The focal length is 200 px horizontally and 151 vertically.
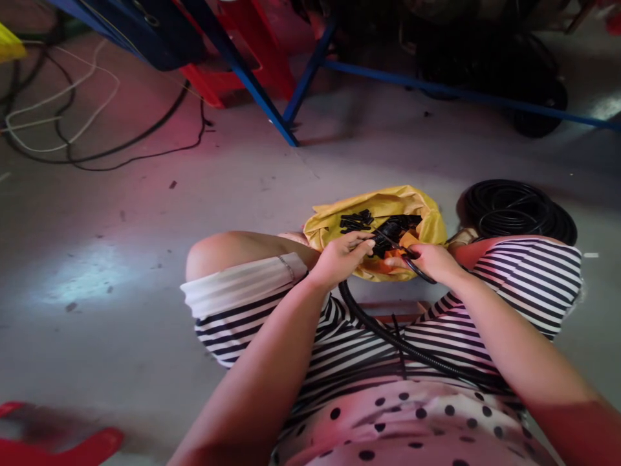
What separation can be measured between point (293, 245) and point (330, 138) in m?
0.737

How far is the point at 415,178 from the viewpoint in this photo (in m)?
0.776

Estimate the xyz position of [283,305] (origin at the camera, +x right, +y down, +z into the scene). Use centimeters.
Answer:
(-3.2, 12.8, 31.1)

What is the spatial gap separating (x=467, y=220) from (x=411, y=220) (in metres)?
0.232

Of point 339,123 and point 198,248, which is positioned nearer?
point 198,248

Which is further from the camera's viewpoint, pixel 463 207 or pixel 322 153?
pixel 322 153

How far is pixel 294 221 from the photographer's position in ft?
3.082

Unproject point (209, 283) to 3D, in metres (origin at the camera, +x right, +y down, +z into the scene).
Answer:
(-0.122, 0.087, 0.344)

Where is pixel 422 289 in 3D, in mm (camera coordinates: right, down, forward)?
(418, 301, 717)

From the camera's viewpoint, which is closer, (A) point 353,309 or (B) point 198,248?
(A) point 353,309

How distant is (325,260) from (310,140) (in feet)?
2.764

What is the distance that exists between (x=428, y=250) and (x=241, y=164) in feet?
3.088

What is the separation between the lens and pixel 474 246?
0.426 meters

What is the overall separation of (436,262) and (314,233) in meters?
0.461

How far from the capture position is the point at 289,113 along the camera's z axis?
83.7 cm

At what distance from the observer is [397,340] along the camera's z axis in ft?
0.953

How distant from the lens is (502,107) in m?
0.660

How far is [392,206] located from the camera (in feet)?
2.212

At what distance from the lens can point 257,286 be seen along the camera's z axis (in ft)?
1.126

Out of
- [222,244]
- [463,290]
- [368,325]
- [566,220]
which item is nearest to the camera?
[463,290]

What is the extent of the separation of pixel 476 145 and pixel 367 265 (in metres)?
0.859

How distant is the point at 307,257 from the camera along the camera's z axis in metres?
0.463

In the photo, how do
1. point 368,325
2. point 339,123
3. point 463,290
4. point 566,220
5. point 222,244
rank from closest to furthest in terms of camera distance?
point 463,290 → point 368,325 → point 222,244 → point 566,220 → point 339,123
